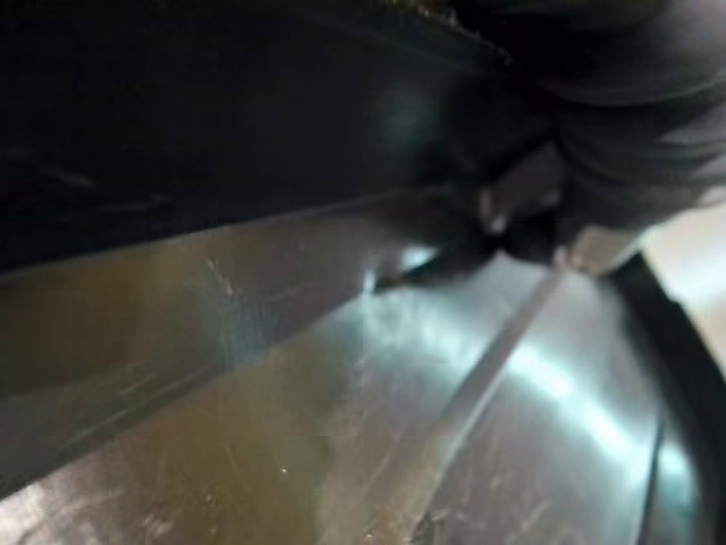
The spot at pixel (550, 424) and the spot at pixel (297, 403) differ in depth, and the closer of them is the spot at pixel (297, 403).
From the lens, the spot at pixel (458, 72) is about 6.2 centimeters away.
Of the spot at pixel (214, 256) and the spot at pixel (439, 362), the one nearer the lens is the spot at pixel (214, 256).
The spot at pixel (408, 119) sits 7.2 centimeters from the camera.
In the real scene, the spot at pixel (297, 403) and the spot at pixel (439, 362) are separated by 4.1 centimeters, point to point.
Along the camera's viewing axis, the spot at pixel (345, 510) is 6.3 centimeters out.
Measured in 3D, the distance from the spot at pixel (408, 119) to the spot at pixel (345, 510) is 7.8 centimeters.
As the crow flies, the spot at pixel (214, 256) to the spot at pixel (550, 424) is 10.5 centimeters.
